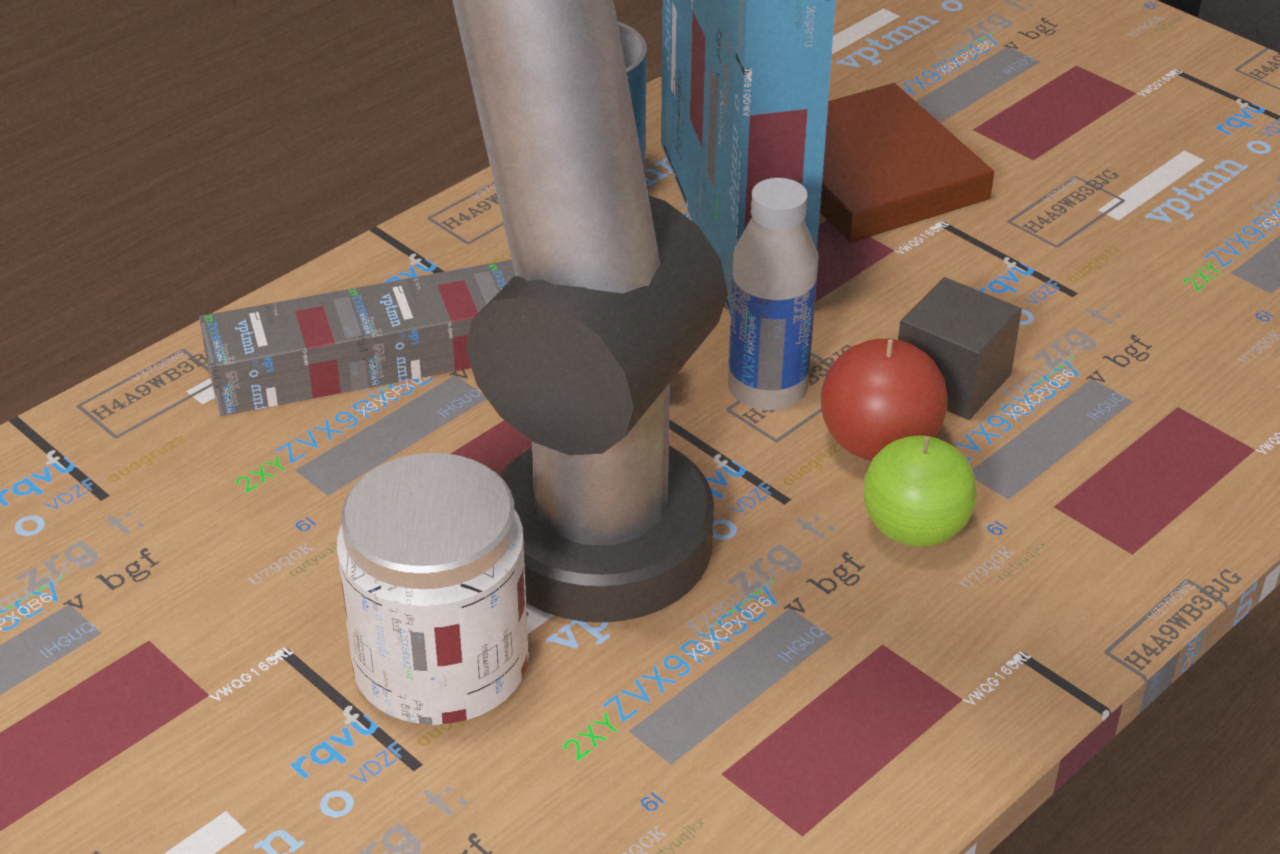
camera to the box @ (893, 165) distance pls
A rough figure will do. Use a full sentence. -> From where the picture was taken, the box @ (893, 165) is about 1.34 m away.
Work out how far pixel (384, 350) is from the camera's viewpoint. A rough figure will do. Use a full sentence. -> Along the camera's viewing axis, pixel (384, 350) is 1.19 m out.
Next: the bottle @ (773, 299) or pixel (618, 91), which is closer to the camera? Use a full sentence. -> Out of the bottle @ (773, 299) and pixel (618, 91), closest to the camera is pixel (618, 91).
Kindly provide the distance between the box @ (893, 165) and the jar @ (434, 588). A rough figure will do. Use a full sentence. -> The distance of the box @ (893, 165) from the jar @ (434, 588) is about 0.53 m.
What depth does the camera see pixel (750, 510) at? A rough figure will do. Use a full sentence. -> The photo places pixel (750, 510) at a depth of 1.13 m.
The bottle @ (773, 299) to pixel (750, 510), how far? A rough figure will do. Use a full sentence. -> The real-world distance between the bottle @ (773, 299) and pixel (750, 510) is approximately 0.12 m.
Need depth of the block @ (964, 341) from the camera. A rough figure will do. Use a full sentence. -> Measured from the camera, the block @ (964, 341) is 1.16 m away.
